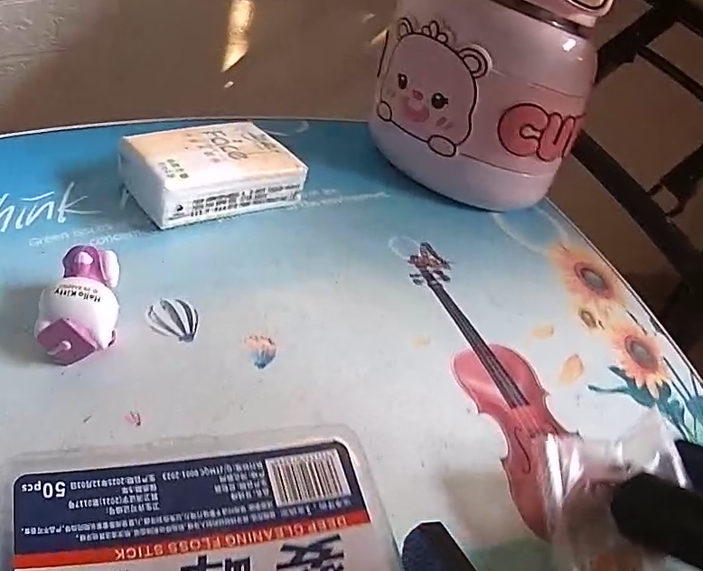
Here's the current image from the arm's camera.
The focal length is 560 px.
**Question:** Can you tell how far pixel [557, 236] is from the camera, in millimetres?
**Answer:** I'd say 282 mm.

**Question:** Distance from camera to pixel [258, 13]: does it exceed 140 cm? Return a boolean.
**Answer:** False

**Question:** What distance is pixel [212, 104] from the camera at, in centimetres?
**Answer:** 68.0 cm, roughly.

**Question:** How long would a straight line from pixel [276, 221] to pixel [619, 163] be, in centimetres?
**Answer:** They're about 47.8 cm apart.

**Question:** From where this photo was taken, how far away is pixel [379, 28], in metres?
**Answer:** 0.687 m or so.

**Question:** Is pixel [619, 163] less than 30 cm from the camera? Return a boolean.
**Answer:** False

